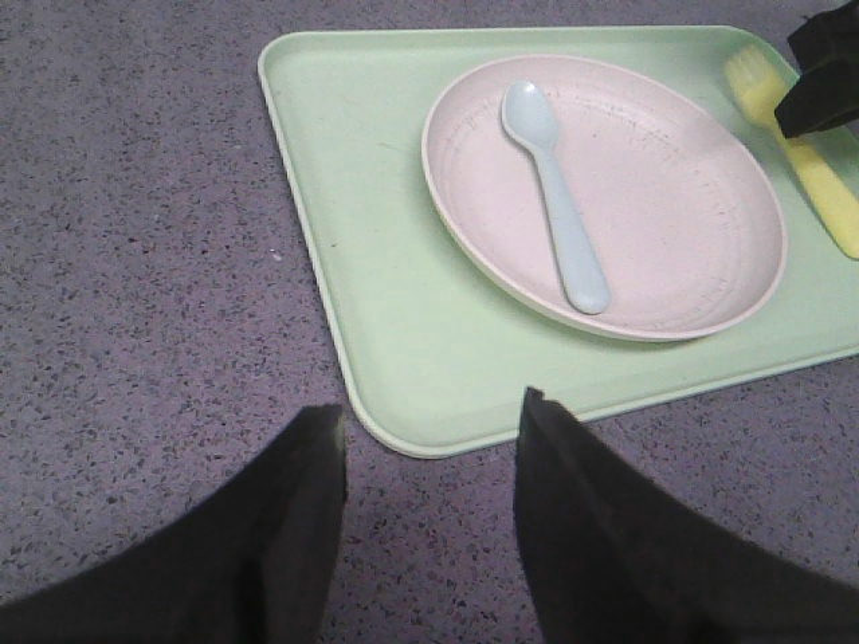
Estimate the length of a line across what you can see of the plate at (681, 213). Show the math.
Actual span ≈ 19.4 cm
Opposite edges: (429, 112), (776, 285)
Span in pixels = √((776 - 429)² + (285 - 112)²) = 388 px
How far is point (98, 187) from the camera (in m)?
0.32
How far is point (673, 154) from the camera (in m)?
0.40
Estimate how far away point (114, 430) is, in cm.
25.2
